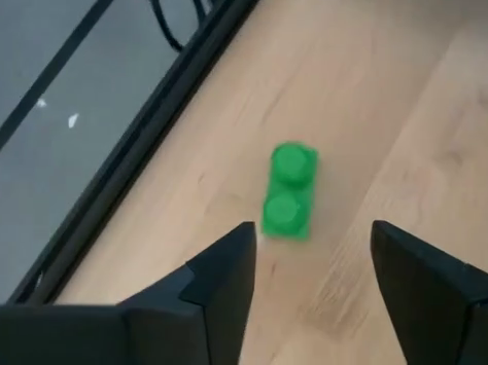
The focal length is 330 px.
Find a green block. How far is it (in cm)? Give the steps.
Location: (294, 158)
Opposite edges: (284, 235), (295, 143)
Span in pixels = √((295 - 284)² + (235 - 143)²) = 93 px
Actual span ≈ 5.9 cm
Depth = focal length · actual span / span in pixels = 330 · 5.9 / 93 = 20.9 cm
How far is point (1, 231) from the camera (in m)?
1.254
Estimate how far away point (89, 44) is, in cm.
139.0
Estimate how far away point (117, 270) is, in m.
0.241
